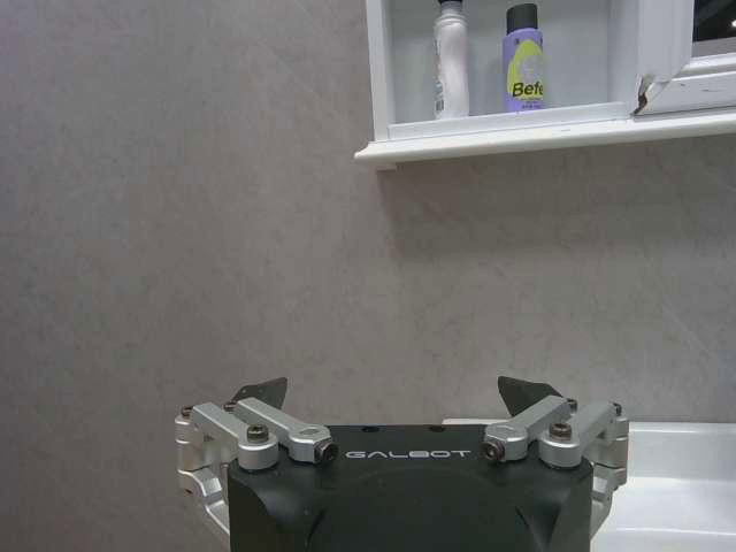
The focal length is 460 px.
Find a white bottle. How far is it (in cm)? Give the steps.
Position in the image: (451, 28)
Edge pixels: (437, 59), (466, 59)
Apparent size = 466 - 437 = 29 px
Physical size ≈ 3.4 cm
Depth = focal length * physical size / apparent size = 460 * 3.4 / 29 = 53.9 cm
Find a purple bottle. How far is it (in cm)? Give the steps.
Position in the image: (522, 43)
Edge pixels: (503, 58), (542, 56)
Apparent size = sqrt((542 - 503)^2 + (58 - 56)^2) = 39 px
Physical size ≈ 4.3 cm
Depth = focal length * physical size / apparent size = 460 * 4.3 / 39 = 50.7 cm
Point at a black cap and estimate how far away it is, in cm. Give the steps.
Position in the image: (522, 16)
Edge pixels: (507, 18), (537, 18)
Apparent size = 537 - 507 = 30 px
Physical size ≈ 3.3 cm
Depth = focal length * physical size / apparent size = 460 * 3.3 / 30 = 50.6 cm
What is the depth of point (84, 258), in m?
0.758
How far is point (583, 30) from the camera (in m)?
0.558
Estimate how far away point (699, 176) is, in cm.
56.4
